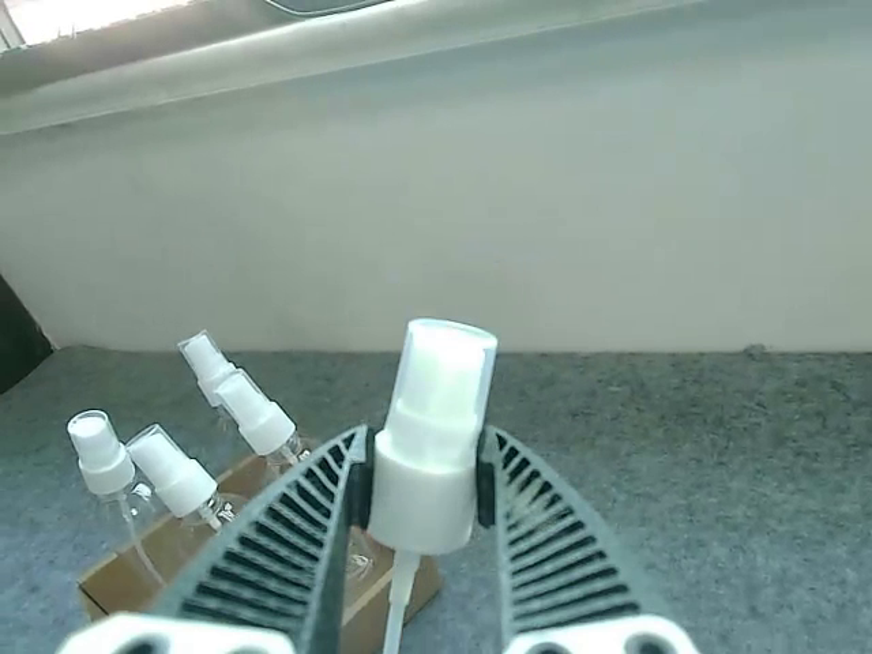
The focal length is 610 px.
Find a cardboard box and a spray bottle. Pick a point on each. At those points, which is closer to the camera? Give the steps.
Cardboard box: at (111, 586), depth ≈ 36.2 cm
Spray bottle: at (423, 514), depth ≈ 11.8 cm
Comparison: 11.8 < 36.2
Answer: spray bottle
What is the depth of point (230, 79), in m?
0.394
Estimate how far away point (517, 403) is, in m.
0.445
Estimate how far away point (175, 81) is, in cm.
40.3
